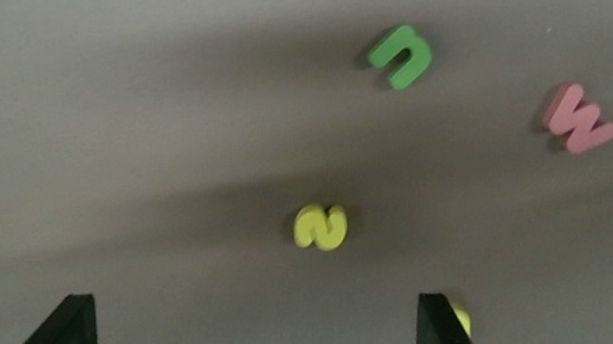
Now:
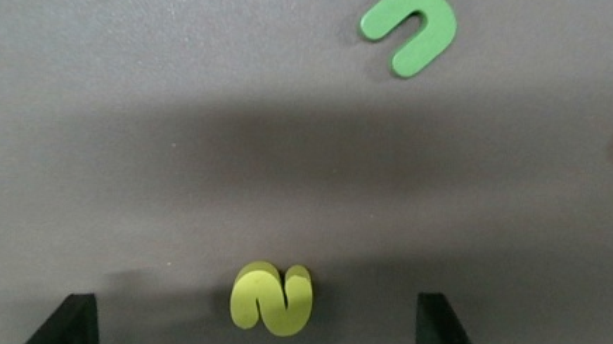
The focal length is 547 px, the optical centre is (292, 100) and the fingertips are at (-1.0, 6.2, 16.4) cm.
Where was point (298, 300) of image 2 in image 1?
[338, 227]
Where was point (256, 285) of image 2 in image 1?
[310, 220]
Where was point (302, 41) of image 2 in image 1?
[330, 65]
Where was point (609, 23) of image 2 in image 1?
[530, 44]
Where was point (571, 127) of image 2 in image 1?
[507, 112]
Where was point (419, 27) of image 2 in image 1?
[407, 57]
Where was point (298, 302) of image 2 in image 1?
[338, 229]
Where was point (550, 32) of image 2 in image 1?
[493, 53]
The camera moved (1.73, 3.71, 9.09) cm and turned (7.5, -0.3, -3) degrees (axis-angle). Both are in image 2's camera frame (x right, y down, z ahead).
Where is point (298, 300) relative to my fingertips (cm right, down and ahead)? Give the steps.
In image 1: (338, 227)
Lens distortion: small
Corrected for the turn = (338, 227) rotated by (-7.5, 0.3, 3) degrees = (334, 308)
Shift in x = 334 - 298 = 36 px
Pixels from centre = 334 - 292 = 42 px
Depth = (focal length * move right - pixels from centre * move ahead) / shift = (547 * 1.73 - 42 * 9.09) / 36 = (946.31 - 381.78) / 36 = 564.53 / 36 = 15.7 cm
Right of the camera = (x - centre x) * depth / focal length = (298 - 292) * 15.7 / 547 = 0.2 cm
Down from the camera = (y - centre y) * depth / focal length = (300 - 100) * 15.7 / 547 = 5.7 cm
Offset = (right, down, depth) - fingertips = (0.2, 5.7, 15.7) - (-1.0, 6.2, 16.4) = (1.2, -0.5, -0.7) cm
Between the fingers? yes
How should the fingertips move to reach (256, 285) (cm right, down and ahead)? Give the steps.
In image 1: (310, 220)
Lens distortion: small
Corrected for the turn = (310, 220) rotated by (-7.5, 0.3, 3) degrees = (305, 299)
Shift in x = 305 - 256 = 49 px
Pixels from centre = 305 - 292 = 13 px
Depth = (focal length * move right - pixels from centre * move ahead) / shift = (547 * 1.73 - 13 * 9.09) / 49 = (946.31 - 118.17) / 49 = 828.14 / 49 = 16.9 cm
Right of the camera = (x - centre x) * depth / focal length = (256 - 292) * 16.9 / 547 = -1.1 cm
Down from the camera = (y - centre y) * depth / focal length = (285 - 100) * 16.9 / 547 = 5.7 cm
Offset = (right, down, depth) - fingertips = (-1.1, 5.7, 16.9) - (-1.0, 6.2, 16.4) = (-0.1, -0.5, 0.5) cm
Between the fingers? maybe
